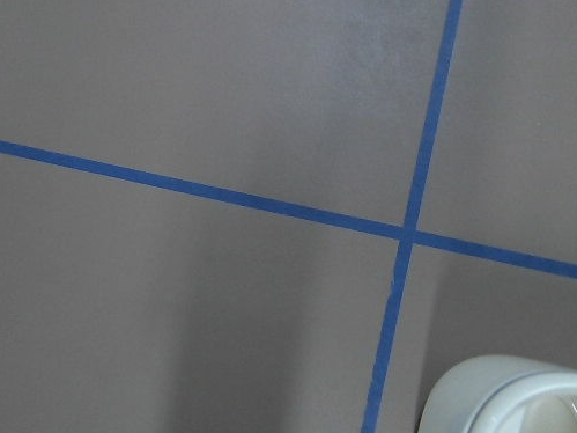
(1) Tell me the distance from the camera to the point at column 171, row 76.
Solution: Approx. 17.2in
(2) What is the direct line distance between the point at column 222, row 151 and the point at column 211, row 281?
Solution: Approx. 4.1in
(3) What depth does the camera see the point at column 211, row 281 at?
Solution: Approx. 16.2in
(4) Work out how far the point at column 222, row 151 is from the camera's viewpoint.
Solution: Approx. 16.7in
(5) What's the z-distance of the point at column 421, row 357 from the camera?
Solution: Approx. 15.6in
